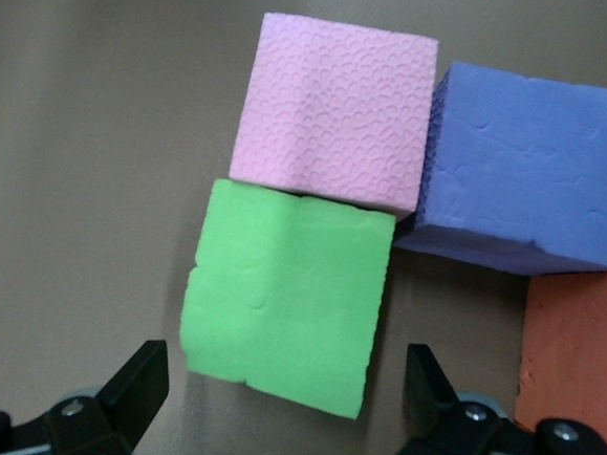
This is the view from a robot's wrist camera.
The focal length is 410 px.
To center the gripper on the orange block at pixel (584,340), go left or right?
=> Right.
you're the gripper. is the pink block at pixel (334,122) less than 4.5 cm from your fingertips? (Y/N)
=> N
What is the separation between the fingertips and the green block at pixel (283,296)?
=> approx 5.5 cm
